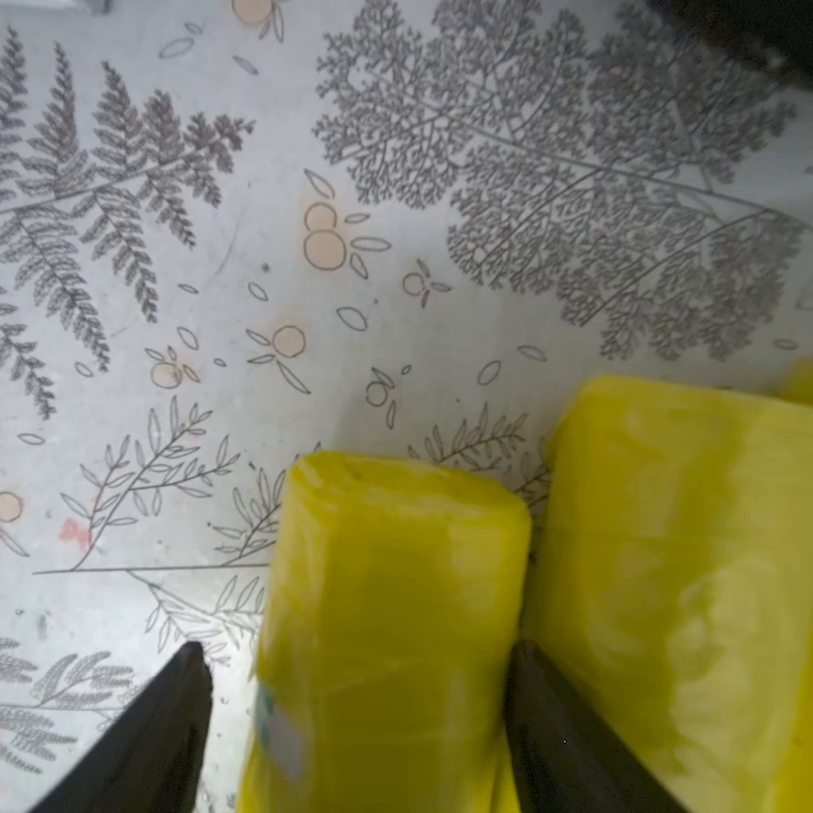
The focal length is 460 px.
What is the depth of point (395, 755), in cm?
7.8
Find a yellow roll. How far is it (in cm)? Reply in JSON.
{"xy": [361, 624], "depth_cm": 7.8}
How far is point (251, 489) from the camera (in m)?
0.123
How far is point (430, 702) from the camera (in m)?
0.079
